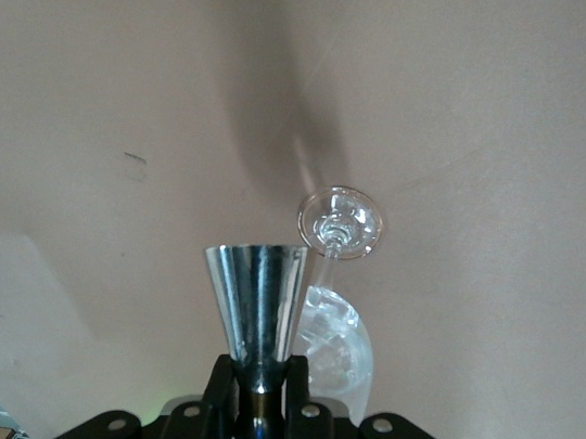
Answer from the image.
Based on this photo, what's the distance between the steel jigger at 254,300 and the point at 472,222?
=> ~9 in
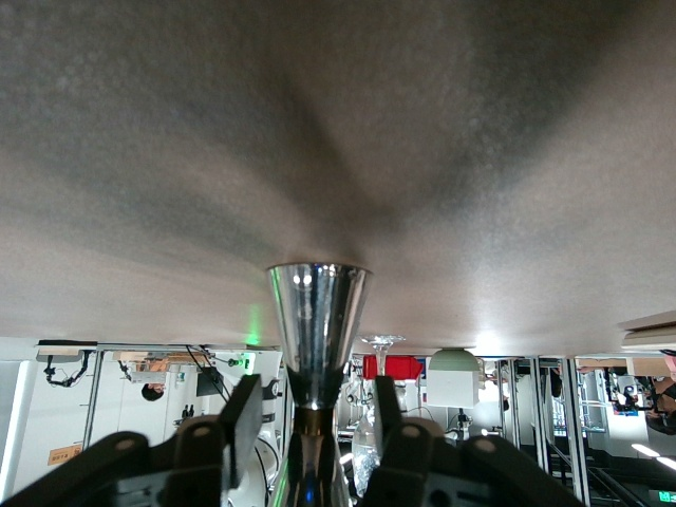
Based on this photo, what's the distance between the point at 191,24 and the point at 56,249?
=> ~5 in
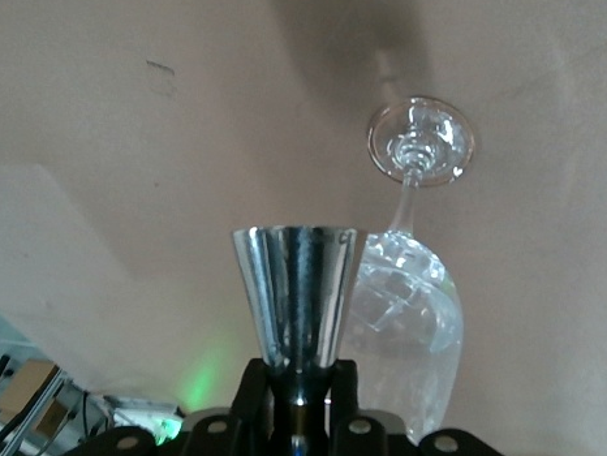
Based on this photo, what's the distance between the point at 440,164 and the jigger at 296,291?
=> ~9 in
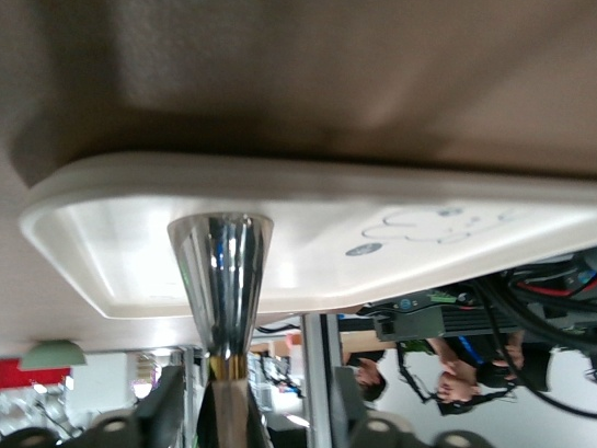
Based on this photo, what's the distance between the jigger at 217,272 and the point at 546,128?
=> ~4 in
